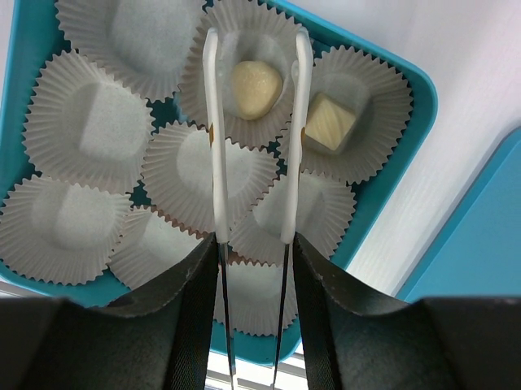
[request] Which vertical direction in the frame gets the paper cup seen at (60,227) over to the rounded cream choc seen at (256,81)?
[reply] up
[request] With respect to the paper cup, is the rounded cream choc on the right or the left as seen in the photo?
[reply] right
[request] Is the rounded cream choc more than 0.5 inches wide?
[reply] yes
